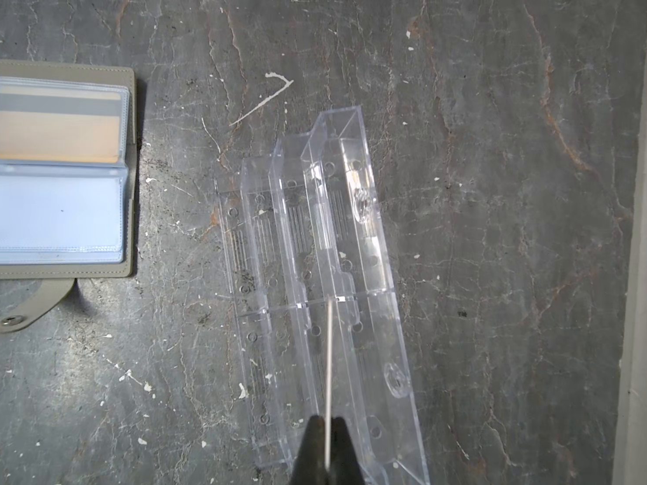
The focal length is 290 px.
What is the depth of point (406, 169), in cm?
27.0
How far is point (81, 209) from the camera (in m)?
0.22
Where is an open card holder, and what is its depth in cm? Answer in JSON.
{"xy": [62, 271], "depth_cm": 22.0}
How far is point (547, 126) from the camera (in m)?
0.30
